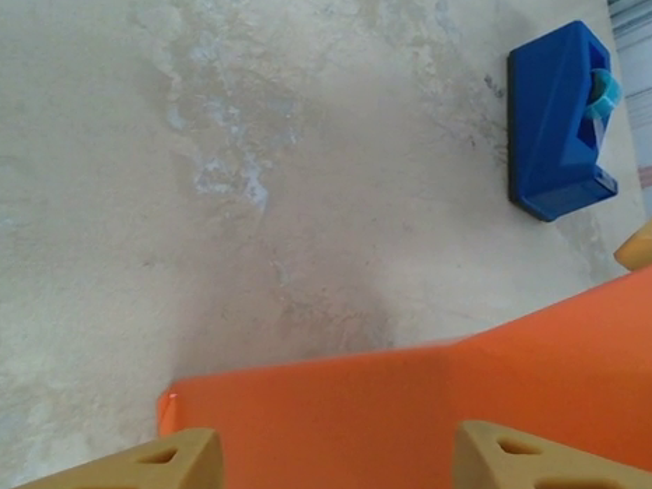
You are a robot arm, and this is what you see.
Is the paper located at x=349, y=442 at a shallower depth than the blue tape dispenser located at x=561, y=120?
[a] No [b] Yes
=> b
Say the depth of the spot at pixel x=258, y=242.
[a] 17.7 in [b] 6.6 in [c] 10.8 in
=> c
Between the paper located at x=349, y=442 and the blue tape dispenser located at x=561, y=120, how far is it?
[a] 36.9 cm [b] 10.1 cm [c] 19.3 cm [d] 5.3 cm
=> a
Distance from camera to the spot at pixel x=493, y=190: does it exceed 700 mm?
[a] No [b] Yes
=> a
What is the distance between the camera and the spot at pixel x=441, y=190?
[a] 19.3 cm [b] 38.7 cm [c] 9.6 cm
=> b
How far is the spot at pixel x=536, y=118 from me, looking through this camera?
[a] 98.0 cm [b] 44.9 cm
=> b
